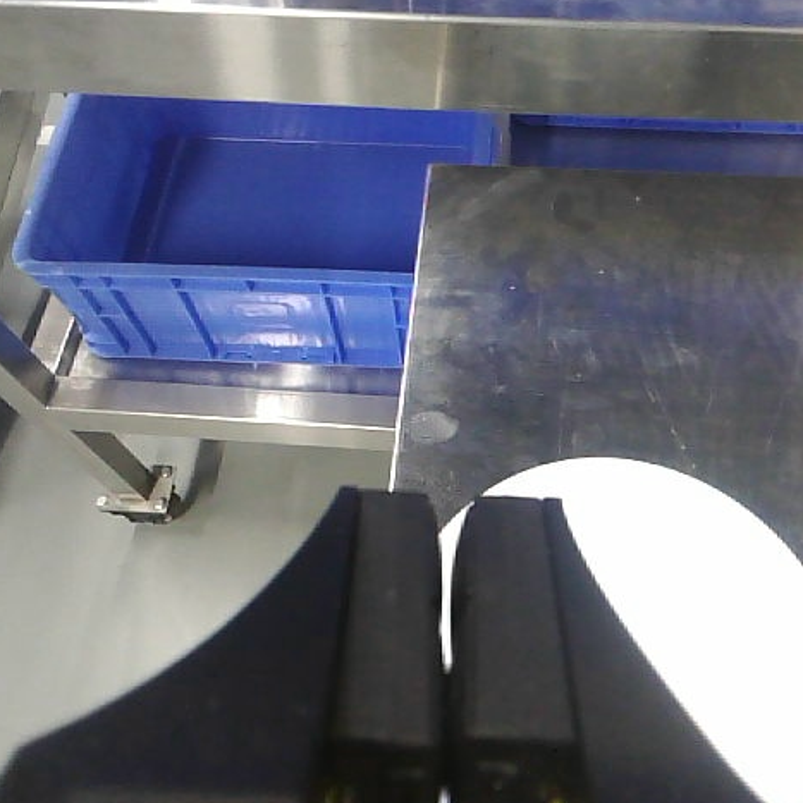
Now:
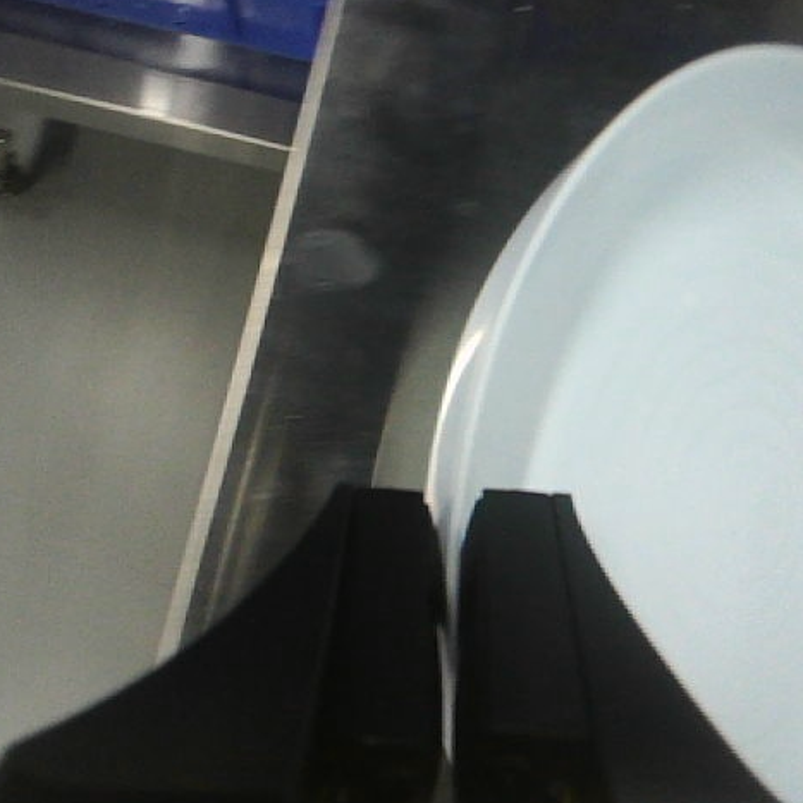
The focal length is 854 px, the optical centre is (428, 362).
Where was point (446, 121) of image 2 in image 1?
[482, 347]
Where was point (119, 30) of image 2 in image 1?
[263, 368]
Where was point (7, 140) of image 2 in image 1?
[171, 474]
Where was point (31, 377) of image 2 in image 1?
hidden
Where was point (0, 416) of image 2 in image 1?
hidden
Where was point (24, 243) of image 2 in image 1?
[183, 556]
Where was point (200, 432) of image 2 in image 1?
hidden
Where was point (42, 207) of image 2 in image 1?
[196, 525]
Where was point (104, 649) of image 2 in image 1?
out of view
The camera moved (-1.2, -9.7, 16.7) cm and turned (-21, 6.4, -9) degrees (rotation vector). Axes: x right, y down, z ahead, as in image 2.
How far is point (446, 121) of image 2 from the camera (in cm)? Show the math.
Same point in image 1: (482, 347)
Lens distortion: small
Without the rotation = (482, 347) rotated by (21, -6.4, 9) degrees = (414, 20)
Disparity in y = 20 - 121 = -101 px
Pixels from centre = 20 - 362 = -342 px
Depth = (focal length · move down - pixels from centre · move ahead) / disparity = (854 · (-9.7) - (-342) · 16.7) / (-101) = (-8283.8 - (-5711.4)) / (-101) = -2572.4 / (-101) = 25.5 cm
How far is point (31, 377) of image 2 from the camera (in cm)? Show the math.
Same point in image 1: hidden, so can't triangulate
Estimated depth ≈ 100.3 cm
